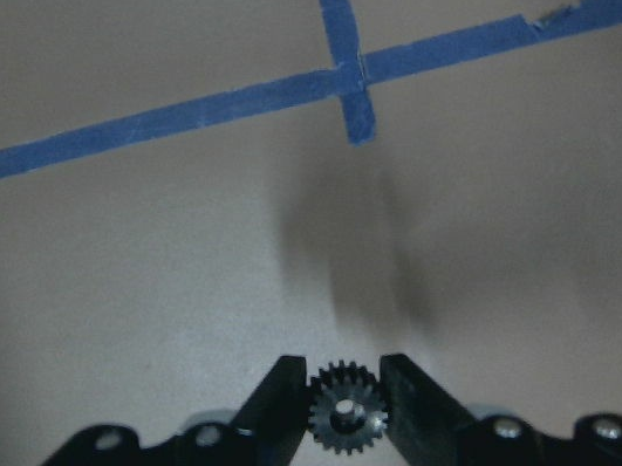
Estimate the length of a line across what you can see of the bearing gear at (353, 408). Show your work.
True span ≈ 1.7 cm
Endpoints: (309, 408), (385, 408)
Span in pixels = 385 - 309 = 76 px
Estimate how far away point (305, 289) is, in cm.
18.4
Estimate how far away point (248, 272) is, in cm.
18.6
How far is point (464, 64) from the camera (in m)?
0.170
